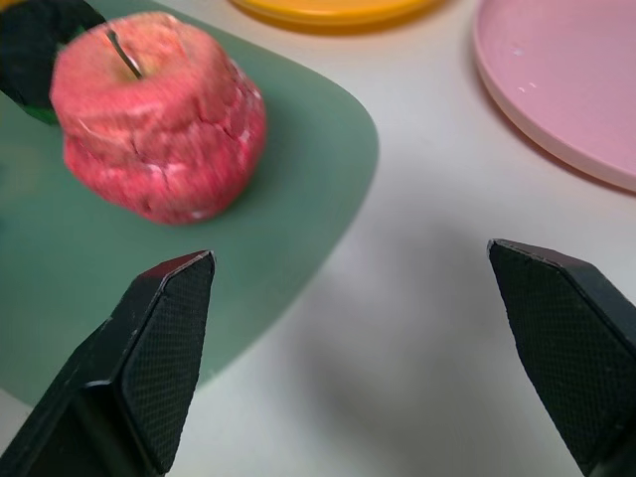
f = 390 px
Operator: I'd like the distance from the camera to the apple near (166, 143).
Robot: That's 12.7 centimetres.
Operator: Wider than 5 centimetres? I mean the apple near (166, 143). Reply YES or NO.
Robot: YES
